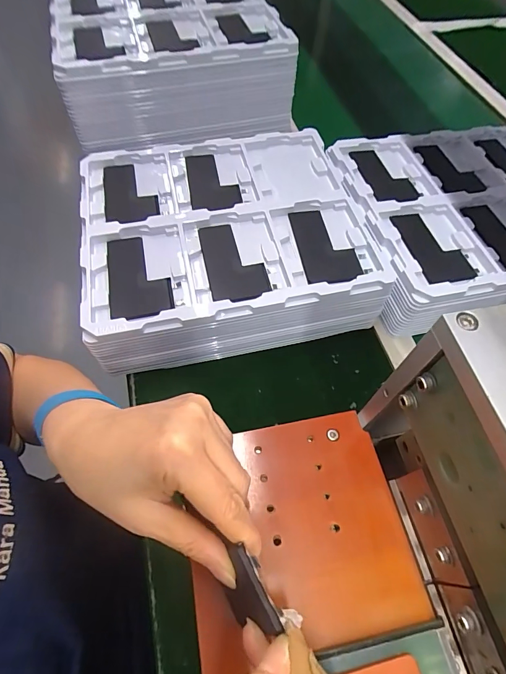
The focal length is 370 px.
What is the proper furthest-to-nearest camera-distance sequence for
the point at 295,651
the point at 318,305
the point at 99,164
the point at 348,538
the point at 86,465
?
the point at 99,164
the point at 318,305
the point at 348,538
the point at 86,465
the point at 295,651

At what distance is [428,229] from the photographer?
45.7 cm

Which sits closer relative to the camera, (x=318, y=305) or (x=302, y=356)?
(x=318, y=305)

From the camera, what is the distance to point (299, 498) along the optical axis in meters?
0.250

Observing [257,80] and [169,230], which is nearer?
[169,230]

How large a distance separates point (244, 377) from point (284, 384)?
1.84 inches

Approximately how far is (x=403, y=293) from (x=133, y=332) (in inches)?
11.27

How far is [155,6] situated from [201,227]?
45.5cm

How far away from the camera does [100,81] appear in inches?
19.82

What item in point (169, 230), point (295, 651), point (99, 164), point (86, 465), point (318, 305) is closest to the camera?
point (295, 651)

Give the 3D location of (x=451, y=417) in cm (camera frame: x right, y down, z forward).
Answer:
(9.6, 3.9, 17.8)

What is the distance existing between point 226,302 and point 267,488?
0.585 ft

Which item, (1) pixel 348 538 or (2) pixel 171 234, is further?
(2) pixel 171 234

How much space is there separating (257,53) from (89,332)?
0.431m

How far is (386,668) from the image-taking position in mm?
198

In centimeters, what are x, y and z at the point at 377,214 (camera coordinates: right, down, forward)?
(14.8, -14.5, 43.7)

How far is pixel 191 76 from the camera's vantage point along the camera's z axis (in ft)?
1.628

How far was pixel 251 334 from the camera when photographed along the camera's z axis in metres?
0.398

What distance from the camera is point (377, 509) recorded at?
248mm

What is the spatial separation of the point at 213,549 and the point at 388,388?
0.138 m

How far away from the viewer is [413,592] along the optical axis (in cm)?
22.5

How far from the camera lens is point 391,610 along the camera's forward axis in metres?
0.220

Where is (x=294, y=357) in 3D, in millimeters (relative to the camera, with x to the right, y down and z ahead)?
(48, 24, 432)
